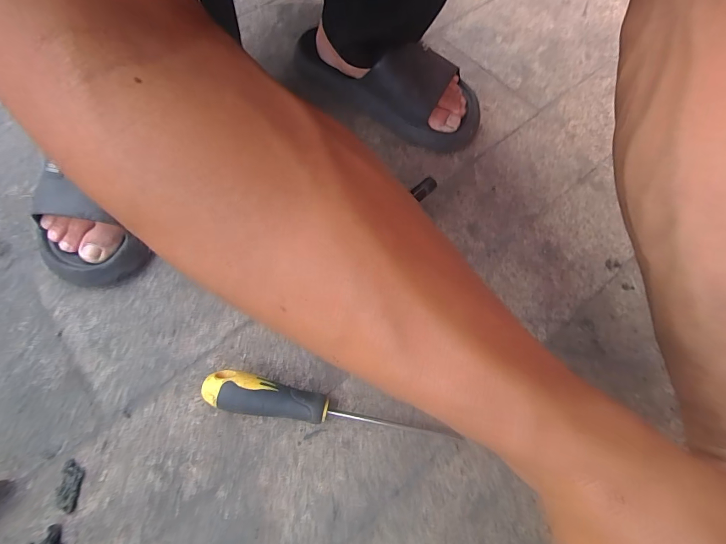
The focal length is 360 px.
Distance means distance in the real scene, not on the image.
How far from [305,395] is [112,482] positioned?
6.82 inches

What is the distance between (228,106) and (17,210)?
43.5cm

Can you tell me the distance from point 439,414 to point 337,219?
0.249ft

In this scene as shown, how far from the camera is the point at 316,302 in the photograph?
0.119m

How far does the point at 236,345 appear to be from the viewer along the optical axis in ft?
1.144

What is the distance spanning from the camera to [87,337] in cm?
34.5

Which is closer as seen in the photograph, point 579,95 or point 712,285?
point 712,285

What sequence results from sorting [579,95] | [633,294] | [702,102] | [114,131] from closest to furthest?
[114,131] < [702,102] < [633,294] < [579,95]

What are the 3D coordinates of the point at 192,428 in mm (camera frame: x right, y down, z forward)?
(-151, 139, 320)

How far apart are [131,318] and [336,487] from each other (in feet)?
0.824

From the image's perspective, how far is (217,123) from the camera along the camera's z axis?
11.1 centimetres

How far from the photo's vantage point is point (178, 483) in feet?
0.993

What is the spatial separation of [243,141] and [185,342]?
0.957ft

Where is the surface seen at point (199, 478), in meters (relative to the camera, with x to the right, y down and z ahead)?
(-0.138, 0.174, 0.304)

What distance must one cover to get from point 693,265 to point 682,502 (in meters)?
0.108

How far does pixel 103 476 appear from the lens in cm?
30.2

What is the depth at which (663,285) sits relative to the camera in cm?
18.1

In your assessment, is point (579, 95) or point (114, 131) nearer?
point (114, 131)

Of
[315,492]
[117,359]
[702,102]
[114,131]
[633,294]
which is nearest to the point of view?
[114,131]

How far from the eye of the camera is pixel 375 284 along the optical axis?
0.379 ft

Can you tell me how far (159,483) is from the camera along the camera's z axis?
0.991 ft

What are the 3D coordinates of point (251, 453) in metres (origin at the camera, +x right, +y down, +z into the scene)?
(-0.097, 0.158, 0.314)

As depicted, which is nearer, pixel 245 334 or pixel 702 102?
pixel 702 102
